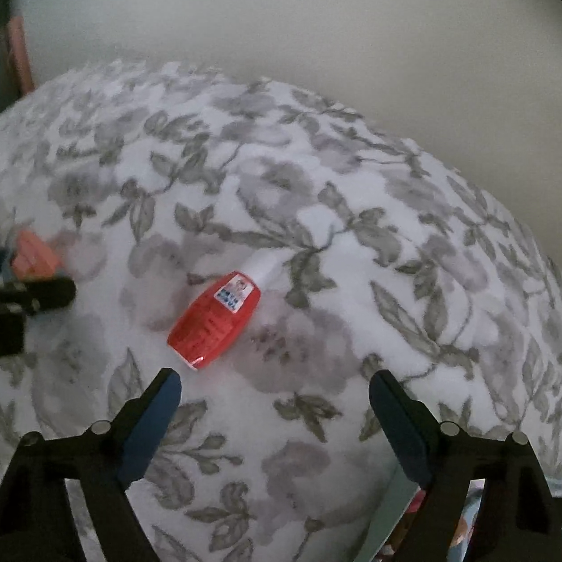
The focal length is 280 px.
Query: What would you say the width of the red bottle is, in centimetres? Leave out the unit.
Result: 2.5
